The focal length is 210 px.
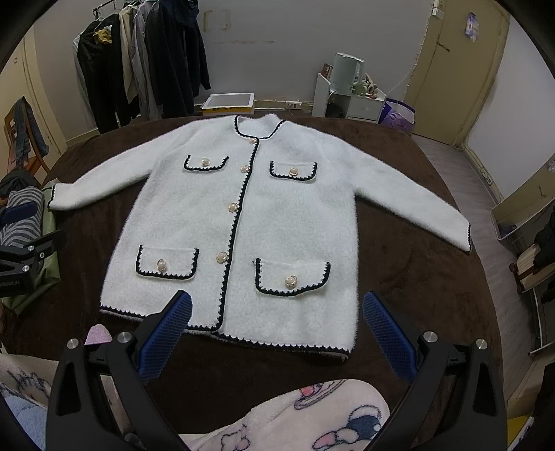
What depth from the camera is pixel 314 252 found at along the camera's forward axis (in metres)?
0.371

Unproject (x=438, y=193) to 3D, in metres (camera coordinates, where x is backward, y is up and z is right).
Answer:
(-0.491, 0.110, 0.472)

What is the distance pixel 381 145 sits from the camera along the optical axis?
57.5 cm

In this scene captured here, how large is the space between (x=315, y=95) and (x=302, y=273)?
1417 mm

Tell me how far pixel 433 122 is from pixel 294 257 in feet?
6.873

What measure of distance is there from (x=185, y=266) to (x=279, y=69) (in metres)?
1.415

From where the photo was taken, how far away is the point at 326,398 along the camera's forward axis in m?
0.178

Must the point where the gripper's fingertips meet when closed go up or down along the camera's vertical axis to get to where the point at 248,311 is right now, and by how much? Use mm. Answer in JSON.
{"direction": "down", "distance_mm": 88}

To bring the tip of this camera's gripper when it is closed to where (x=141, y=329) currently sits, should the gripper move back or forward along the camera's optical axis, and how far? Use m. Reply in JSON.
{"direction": "back", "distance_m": 0.060}

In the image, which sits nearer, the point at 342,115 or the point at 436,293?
the point at 436,293

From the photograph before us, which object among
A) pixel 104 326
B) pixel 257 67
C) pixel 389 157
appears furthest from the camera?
pixel 257 67

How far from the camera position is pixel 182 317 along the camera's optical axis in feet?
0.312

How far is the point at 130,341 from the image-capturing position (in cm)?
6.0

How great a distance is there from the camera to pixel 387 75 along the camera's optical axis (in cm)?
113.7

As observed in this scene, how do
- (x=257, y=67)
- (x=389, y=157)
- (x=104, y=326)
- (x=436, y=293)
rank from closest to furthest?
(x=104, y=326) → (x=436, y=293) → (x=389, y=157) → (x=257, y=67)

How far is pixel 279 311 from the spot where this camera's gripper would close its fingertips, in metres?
0.213

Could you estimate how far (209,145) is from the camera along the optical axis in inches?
19.73

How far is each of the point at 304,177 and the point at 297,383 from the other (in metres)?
0.401

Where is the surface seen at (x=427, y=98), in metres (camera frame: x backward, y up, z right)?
(-1.235, 1.146, 1.293)

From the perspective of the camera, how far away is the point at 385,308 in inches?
3.42

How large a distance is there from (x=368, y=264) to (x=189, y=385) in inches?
14.78

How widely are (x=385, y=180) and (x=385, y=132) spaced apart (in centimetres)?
28.0

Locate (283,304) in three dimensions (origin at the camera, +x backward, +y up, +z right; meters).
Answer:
(-0.327, -0.116, 0.010)

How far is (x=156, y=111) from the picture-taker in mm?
862

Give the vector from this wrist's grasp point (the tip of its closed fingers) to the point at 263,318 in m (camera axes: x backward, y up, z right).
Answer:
(-0.184, -0.099, -0.023)

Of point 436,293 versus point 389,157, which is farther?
point 389,157

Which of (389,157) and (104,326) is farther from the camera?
(389,157)
